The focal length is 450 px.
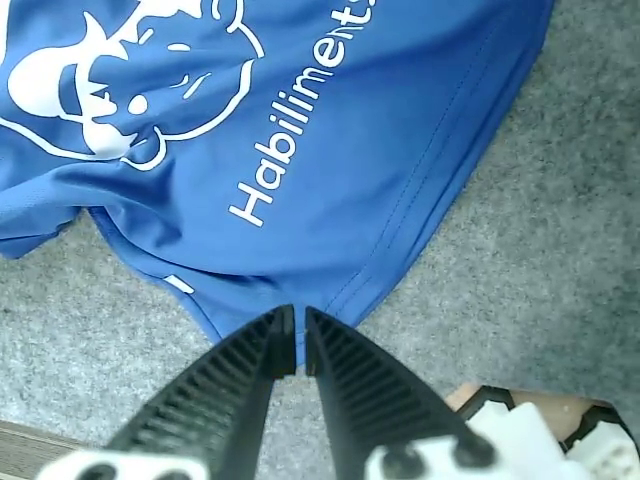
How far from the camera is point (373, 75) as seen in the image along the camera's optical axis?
0.674ft

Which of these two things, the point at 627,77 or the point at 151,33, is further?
the point at 151,33

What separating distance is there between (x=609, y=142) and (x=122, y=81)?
227mm

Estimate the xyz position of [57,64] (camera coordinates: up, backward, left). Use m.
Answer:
(0.082, -0.210, 0.121)

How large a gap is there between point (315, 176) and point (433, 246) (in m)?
0.068

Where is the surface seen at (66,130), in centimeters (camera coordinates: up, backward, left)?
(5.6, -23.0, 12.8)

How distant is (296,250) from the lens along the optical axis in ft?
0.759

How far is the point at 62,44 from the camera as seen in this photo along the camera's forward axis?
0.697 feet

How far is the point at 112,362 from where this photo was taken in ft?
0.882

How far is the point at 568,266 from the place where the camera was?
0.710ft

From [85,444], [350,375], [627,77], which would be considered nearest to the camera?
[350,375]

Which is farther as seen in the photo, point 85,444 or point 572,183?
point 85,444

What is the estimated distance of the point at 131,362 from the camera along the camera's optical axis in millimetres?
267

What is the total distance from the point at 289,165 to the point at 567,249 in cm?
13.9

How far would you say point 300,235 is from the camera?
23.1 cm

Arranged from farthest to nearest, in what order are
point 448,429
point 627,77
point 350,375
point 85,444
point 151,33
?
point 85,444, point 151,33, point 627,77, point 350,375, point 448,429

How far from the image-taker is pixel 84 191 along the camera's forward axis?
0.709 ft

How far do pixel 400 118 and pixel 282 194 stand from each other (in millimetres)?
68

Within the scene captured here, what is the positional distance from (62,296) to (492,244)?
0.241 meters

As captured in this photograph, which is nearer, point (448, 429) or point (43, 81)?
point (448, 429)

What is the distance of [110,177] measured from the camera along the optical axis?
22.3cm

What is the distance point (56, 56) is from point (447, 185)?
0.633 feet

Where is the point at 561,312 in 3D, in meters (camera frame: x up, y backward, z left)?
(-0.035, -0.221, -0.118)
